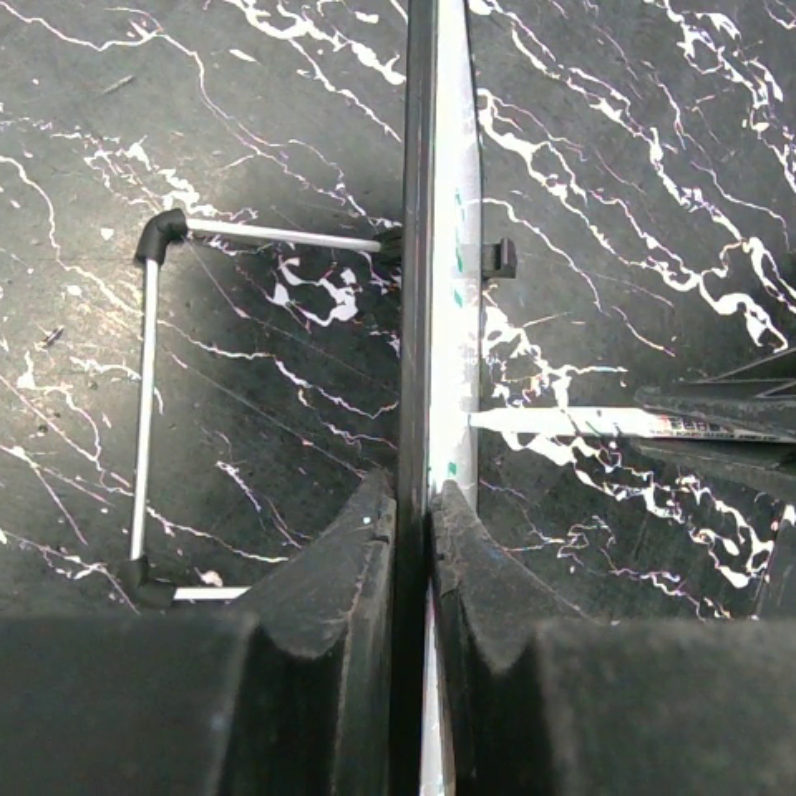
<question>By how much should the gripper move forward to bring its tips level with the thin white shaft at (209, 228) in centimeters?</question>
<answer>17.0</answer>
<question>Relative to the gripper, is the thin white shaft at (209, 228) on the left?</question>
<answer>yes</answer>
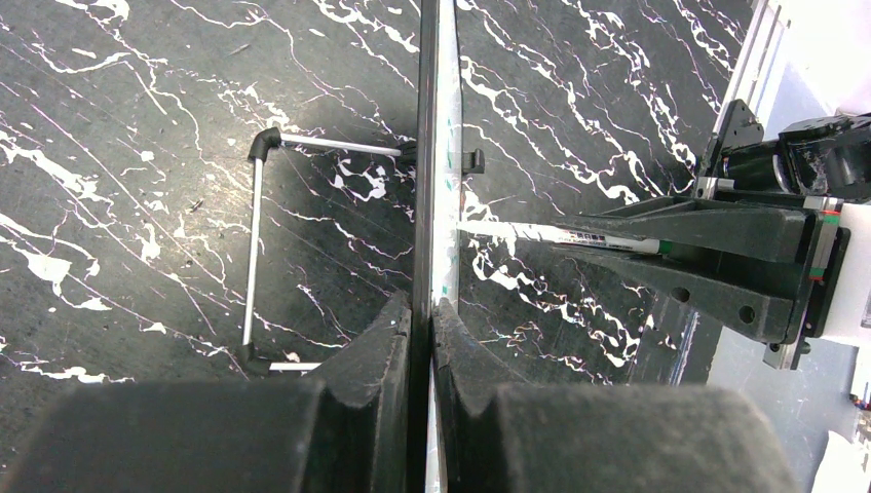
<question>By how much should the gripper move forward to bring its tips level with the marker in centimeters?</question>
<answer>9.7</answer>
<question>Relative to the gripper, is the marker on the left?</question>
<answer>no</answer>
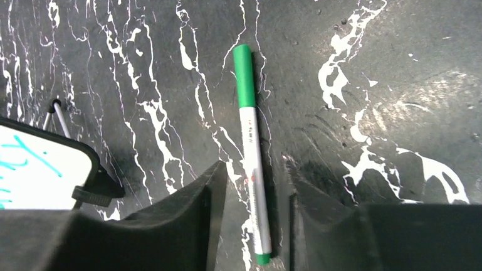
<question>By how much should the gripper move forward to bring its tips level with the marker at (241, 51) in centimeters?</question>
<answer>7.5</answer>
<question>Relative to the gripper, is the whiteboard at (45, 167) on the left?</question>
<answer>yes</answer>
